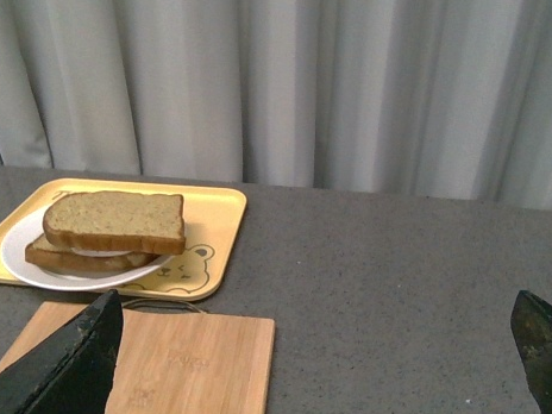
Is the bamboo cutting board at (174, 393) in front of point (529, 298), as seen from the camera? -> nope
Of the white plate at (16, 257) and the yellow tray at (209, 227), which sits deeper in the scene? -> the yellow tray
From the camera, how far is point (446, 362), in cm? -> 43.7 cm
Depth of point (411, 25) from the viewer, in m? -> 0.609 m
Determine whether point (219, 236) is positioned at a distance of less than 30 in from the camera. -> yep
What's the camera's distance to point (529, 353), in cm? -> 9.4 cm
